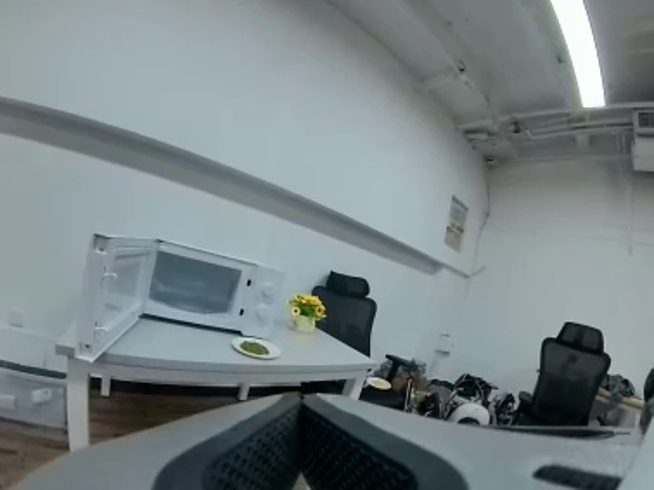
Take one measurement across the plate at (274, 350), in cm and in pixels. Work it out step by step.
True size ~ 15.1 cm
Edge pixels: (232, 342), (279, 354)
Size in the image = sqrt((279 - 232)**2 + (354 - 342)**2) = 49 px
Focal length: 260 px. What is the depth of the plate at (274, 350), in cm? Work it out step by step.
Distance from the camera = focal length * true size / size in the image = 260 * 15.1 / 49 = 80.1 cm
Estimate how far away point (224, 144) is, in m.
1.37
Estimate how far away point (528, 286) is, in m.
2.51
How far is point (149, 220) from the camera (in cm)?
135.7
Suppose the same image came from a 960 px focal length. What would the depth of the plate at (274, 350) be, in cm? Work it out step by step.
Distance from the camera = focal length * true size / size in the image = 960 * 15.1 / 49 = 295.8 cm
